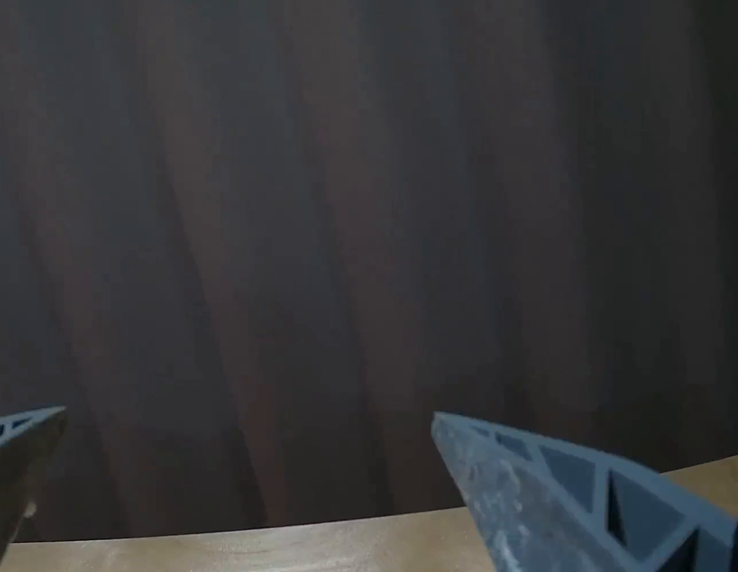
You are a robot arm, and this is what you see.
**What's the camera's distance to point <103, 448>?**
approximately 907 mm

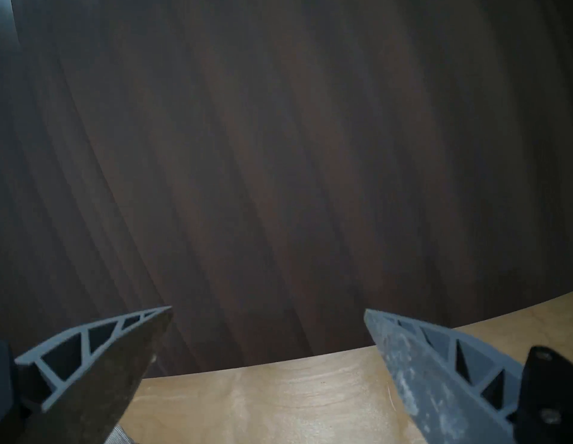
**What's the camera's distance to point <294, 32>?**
approximately 704 mm

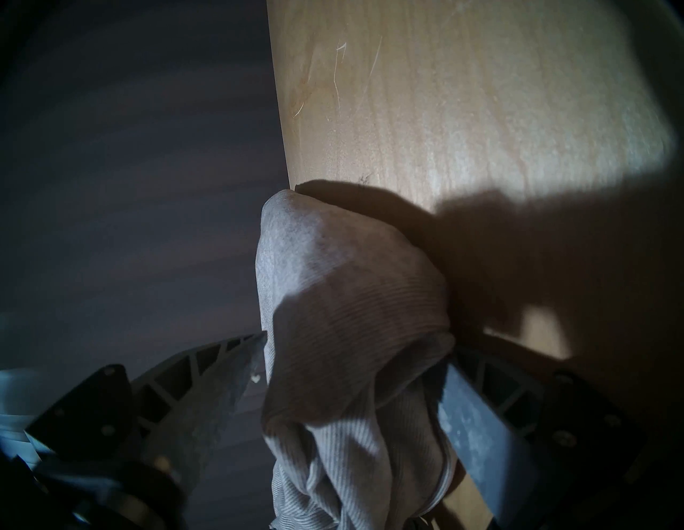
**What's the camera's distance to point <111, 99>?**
approximately 536 mm

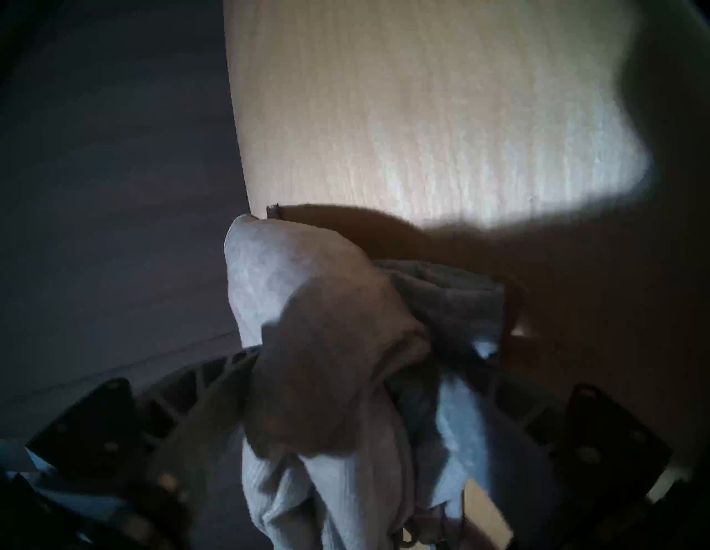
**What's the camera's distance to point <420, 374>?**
approximately 97 mm

